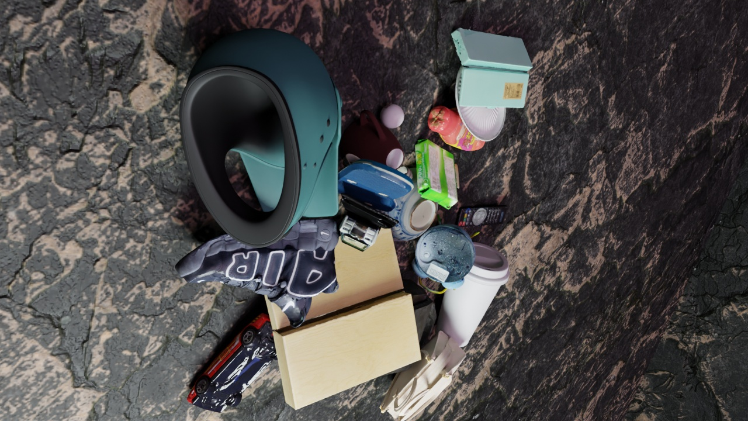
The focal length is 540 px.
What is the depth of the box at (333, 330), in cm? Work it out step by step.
Edge pixels: (274, 342), (412, 298)
Real span parallel to the image plane: about 24.5 cm
Span in the image = sqrt((412 - 274)^2 + (342 - 298)^2) = 145 px
Distance from the camera = focal length * real span / span in the image = 540 * 24.5 / 145 = 91.2 cm
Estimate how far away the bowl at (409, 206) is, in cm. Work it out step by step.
Edge pixels: (414, 171), (394, 240)
Real span parallel to the image plane: about 13.5 cm
Span in the image = sqrt((414 - 394)^2 + (240 - 171)^2) = 72 px
Distance from the camera = focal length * real span / span in the image = 540 * 13.5 / 72 = 101.2 cm
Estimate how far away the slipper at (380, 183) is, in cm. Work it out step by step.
Edge pixels: (339, 171), (402, 198)
Real span parallel to the image plane: about 10.2 cm
Span in the image = sqrt((402 - 339)^2 + (198 - 171)^2) = 69 px
Distance from the camera = focal length * real span / span in the image = 540 * 10.2 / 69 = 79.8 cm
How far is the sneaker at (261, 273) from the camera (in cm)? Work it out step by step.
Edge pixels: (175, 269), (338, 237)
Real span parallel to the image plane: about 24.3 cm
Span in the image = sqrt((338 - 175)^2 + (269 - 237)^2) = 166 px
Distance from the camera = focal length * real span / span in the image = 540 * 24.3 / 166 = 79.0 cm
